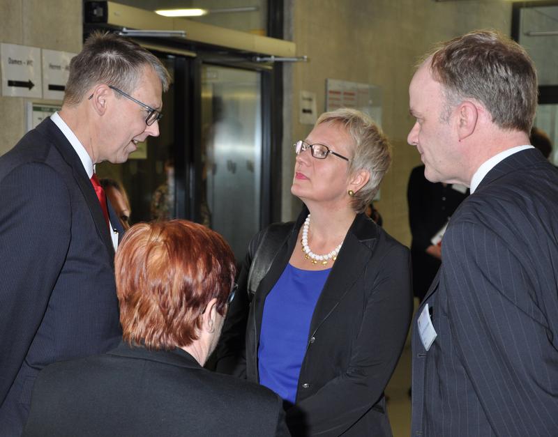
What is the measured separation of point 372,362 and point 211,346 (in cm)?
85

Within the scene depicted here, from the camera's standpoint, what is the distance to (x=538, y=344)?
1.38m

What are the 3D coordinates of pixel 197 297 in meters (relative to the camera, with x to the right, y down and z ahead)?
(-0.17, 0.16, 1.43)

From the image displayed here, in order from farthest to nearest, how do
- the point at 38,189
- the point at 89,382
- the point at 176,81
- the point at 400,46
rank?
the point at 400,46 > the point at 176,81 > the point at 38,189 > the point at 89,382

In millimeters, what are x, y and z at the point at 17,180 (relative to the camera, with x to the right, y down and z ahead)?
(-688, -99, 1820)

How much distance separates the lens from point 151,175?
4.62 m

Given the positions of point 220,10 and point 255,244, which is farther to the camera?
point 220,10

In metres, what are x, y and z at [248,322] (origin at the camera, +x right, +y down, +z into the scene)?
(-0.11, 0.36, 2.43)

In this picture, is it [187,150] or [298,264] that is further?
[187,150]

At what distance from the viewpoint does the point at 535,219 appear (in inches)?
56.6

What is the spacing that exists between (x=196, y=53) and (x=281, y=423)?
385 centimetres

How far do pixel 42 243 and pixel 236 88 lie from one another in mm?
3792

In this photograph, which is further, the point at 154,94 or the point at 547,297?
the point at 154,94

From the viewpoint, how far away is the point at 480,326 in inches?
56.7

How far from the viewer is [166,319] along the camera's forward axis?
1411 millimetres

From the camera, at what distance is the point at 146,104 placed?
2.19 meters

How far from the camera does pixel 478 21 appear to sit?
8.50 meters

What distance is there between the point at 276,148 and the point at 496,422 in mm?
4538

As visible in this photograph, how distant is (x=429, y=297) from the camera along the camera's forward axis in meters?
1.69

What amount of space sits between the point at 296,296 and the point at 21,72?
1.93 metres

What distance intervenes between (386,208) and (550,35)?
10.7ft

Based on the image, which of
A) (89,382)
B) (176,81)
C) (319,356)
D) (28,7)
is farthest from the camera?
(176,81)

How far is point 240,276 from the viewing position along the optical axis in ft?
8.96
